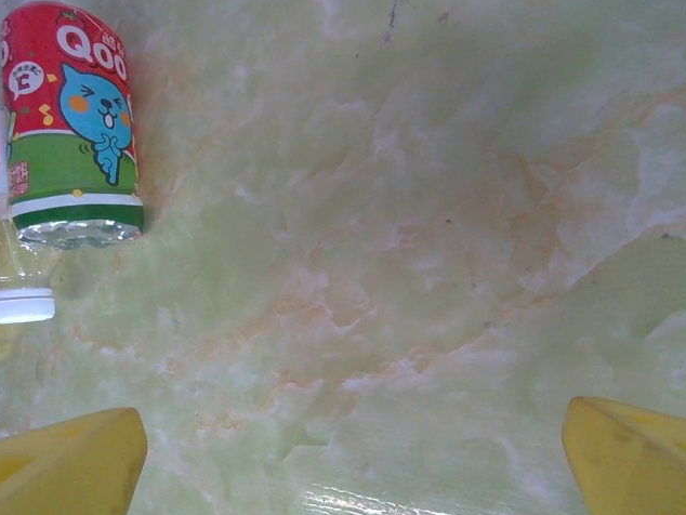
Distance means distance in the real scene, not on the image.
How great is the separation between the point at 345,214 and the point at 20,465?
0.14 metres

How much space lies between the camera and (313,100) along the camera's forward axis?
196mm

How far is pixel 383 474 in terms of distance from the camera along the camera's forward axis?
17.2 cm

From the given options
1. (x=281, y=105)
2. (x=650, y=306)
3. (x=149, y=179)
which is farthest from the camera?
(x=149, y=179)

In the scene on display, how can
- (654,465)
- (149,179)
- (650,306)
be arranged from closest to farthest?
1. (654,465)
2. (650,306)
3. (149,179)

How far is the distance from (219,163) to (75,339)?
0.17 metres

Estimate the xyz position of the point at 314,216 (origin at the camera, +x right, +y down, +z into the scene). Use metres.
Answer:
(-0.013, -0.019, 0.193)

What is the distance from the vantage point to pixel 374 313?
0.580 feet

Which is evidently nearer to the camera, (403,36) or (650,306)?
(650,306)

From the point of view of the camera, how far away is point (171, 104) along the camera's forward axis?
0.24 metres

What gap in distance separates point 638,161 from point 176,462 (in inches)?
10.06

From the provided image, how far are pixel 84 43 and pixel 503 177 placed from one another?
22.5 centimetres

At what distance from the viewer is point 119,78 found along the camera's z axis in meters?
0.24

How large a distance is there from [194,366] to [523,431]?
0.17 metres

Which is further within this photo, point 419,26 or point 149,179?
point 149,179

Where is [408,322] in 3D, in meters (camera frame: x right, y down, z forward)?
(0.026, 0.026, 0.169)

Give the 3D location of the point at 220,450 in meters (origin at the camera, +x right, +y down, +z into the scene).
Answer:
(-0.063, 0.100, 0.216)

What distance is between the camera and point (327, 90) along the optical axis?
0.631 ft

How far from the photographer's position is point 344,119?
0.19m

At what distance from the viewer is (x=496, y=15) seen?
6.16 inches

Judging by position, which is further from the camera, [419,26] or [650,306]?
[419,26]

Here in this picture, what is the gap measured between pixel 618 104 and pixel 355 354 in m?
0.13

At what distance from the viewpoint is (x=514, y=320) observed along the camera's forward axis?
0.15 metres
